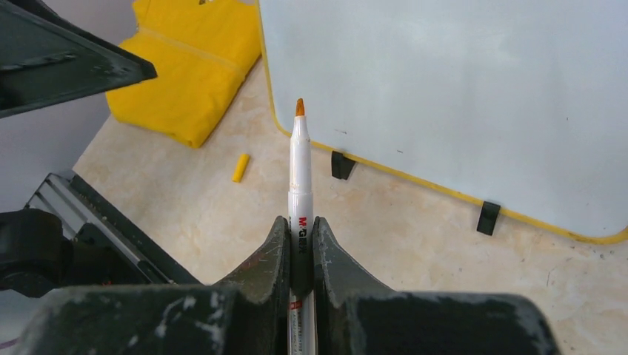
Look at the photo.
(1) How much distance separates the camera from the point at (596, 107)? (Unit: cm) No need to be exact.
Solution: Maybe 19 centimeters.
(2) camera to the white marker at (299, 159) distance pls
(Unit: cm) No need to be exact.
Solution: It's about 12 centimeters away.
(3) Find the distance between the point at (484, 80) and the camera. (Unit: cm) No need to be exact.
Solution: Somewhere near 23 centimeters.
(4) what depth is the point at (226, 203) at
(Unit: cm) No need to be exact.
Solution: It's 42 centimeters away.
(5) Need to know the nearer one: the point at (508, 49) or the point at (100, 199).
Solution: the point at (508, 49)
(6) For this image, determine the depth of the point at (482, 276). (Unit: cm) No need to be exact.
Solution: Close to 28 centimeters.
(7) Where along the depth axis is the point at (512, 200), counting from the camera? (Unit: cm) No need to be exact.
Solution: 26 centimeters from the camera.
